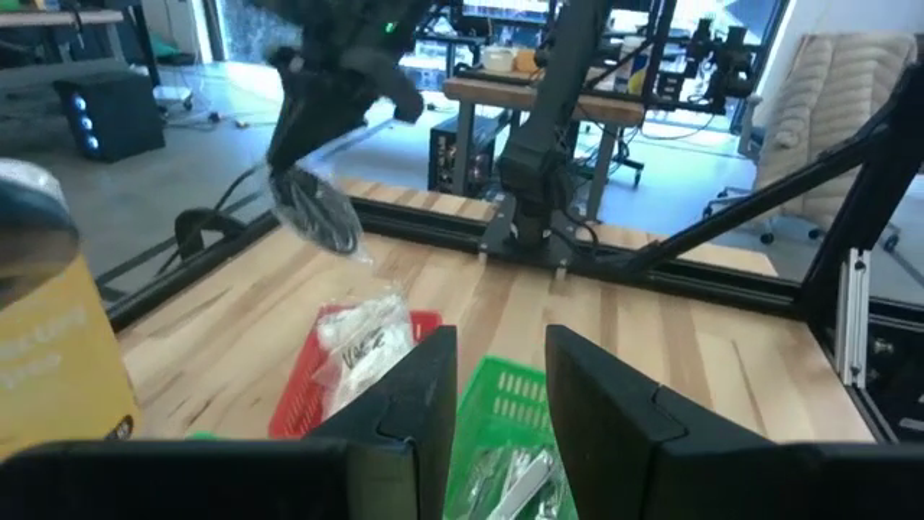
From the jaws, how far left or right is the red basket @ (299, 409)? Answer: 13.6 cm left
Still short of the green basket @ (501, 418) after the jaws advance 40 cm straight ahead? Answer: no
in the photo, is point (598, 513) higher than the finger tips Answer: no
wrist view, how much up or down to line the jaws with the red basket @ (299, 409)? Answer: 16.8 cm down
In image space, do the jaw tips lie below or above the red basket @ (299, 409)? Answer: above
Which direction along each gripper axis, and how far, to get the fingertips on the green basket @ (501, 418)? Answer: 2.1 cm right / 21.0 cm down / 24.1 cm forward
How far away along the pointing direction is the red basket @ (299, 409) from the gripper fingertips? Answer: 19.8 cm
